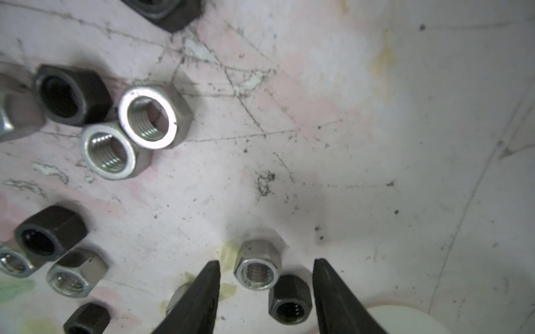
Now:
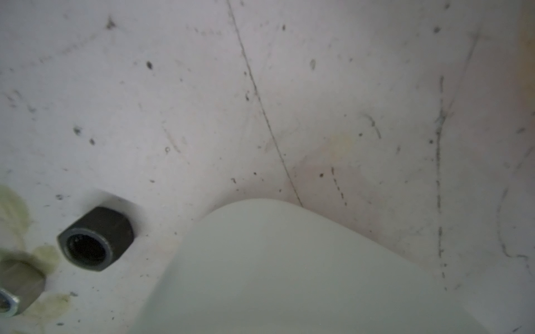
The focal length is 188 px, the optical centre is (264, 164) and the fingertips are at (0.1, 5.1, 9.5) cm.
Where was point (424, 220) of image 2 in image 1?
out of view
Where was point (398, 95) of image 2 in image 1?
out of view
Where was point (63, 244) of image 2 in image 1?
[276, 308]
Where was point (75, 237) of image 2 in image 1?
[285, 304]
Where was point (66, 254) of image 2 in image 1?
[273, 313]
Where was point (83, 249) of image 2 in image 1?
[286, 311]
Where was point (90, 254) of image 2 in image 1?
[290, 314]
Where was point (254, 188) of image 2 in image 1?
[406, 295]
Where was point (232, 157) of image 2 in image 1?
[406, 275]
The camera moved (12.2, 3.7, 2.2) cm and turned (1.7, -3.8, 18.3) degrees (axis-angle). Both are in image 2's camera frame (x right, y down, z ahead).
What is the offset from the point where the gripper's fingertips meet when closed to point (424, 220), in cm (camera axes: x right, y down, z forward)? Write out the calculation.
Same point in image 1: out of view, so can't triangulate
Estimated depth ≈ 9.7 cm
Right of the camera ≈ 8.2 cm
Down from the camera ≈ 2.7 cm
Offset = (right, down, depth) − fingertips = (8.2, 2.7, 9.7) − (0.1, 5.1, 9.5) = (8.1, -2.4, 0.2) cm
Would closing now pinch that exact spot? no
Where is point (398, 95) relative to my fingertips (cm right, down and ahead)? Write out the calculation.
Same point in image 1: out of view, so can't triangulate
Estimated depth ≈ 7.7 cm
Right of the camera ≈ 5.5 cm
Down from the camera ≈ -2.6 cm
Offset = (right, down, depth) − fingertips = (5.5, -2.6, 7.7) − (0.1, 5.1, 9.5) = (5.4, -7.7, -1.8) cm
Would closing now pinch that exact spot? no
